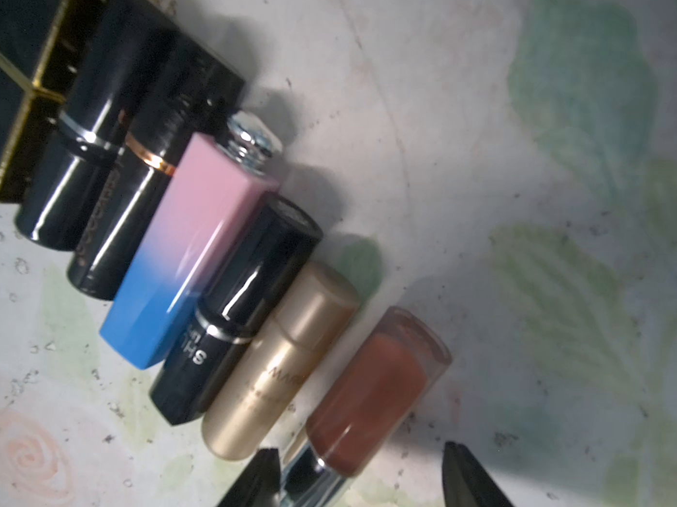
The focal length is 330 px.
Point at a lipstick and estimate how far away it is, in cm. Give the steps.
Pixel: (266, 260)
Edge pixels: (202, 294), (257, 330)
Span in the image = √((257 - 202)² + (330 - 294)²) = 66 px
Real span ≈ 1.8 cm
Depth = focal length × real span / span in the image = 330 × 1.8 / 66 = 9.0 cm
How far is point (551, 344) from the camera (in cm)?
9.6
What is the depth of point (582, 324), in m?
0.093
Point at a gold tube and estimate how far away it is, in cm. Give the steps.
Pixel: (308, 320)
Edge pixels: (250, 345), (303, 382)
Span in the image = √((303 - 250)² + (382 - 345)²) = 65 px
Real span ≈ 1.9 cm
Depth = focal length × real span / span in the image = 330 × 1.9 / 65 = 9.6 cm
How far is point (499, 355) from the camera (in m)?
0.099
